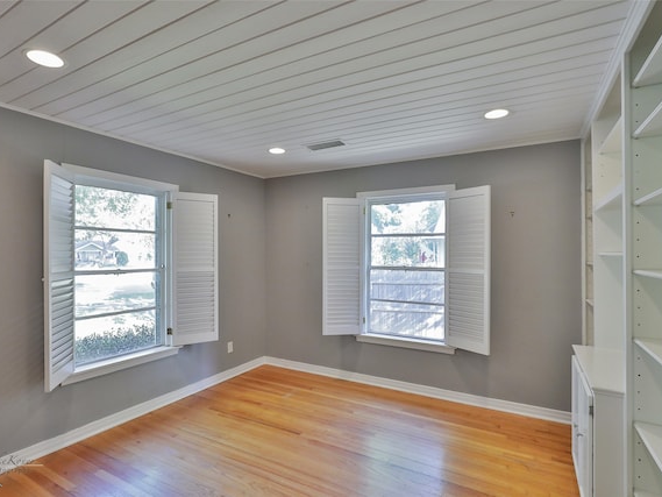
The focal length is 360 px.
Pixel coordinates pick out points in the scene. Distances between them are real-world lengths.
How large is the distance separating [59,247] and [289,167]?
2376 millimetres

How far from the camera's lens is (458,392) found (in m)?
3.55

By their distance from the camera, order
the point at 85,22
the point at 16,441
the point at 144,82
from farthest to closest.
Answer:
the point at 16,441
the point at 144,82
the point at 85,22

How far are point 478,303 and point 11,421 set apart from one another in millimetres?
3645

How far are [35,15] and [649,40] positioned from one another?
99.7 inches

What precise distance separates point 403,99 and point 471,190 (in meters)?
1.38

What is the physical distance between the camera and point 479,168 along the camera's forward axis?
346cm

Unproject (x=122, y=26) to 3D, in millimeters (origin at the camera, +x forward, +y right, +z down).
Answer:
(1470, -870, -927)

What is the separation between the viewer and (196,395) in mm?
3628

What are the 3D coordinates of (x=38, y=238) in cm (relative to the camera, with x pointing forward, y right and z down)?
(248, -207, -7)

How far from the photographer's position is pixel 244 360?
14.3 ft

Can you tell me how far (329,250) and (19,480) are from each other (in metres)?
3.00

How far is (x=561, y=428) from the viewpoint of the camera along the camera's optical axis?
9.93 ft

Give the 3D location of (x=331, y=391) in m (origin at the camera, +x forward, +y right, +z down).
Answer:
(3.76, 0.00, 1.50)

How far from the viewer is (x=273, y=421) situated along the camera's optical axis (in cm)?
306

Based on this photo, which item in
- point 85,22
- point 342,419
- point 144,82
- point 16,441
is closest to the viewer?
point 85,22

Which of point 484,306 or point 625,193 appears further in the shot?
point 484,306

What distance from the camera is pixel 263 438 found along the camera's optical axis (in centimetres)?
279

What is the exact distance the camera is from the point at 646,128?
1514mm

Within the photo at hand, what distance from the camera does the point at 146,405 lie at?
3.23 meters

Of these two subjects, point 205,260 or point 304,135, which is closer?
point 304,135

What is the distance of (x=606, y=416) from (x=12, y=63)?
3413 mm

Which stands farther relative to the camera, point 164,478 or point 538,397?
point 538,397
